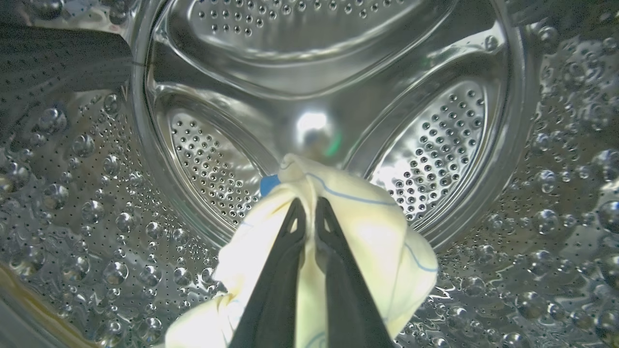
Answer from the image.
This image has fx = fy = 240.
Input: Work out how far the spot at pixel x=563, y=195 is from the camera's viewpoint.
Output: 25.4 cm
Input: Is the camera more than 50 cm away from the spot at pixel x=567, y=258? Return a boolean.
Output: false
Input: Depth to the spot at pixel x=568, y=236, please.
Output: 25.3 cm
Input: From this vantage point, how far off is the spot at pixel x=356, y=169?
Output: 33.7 cm
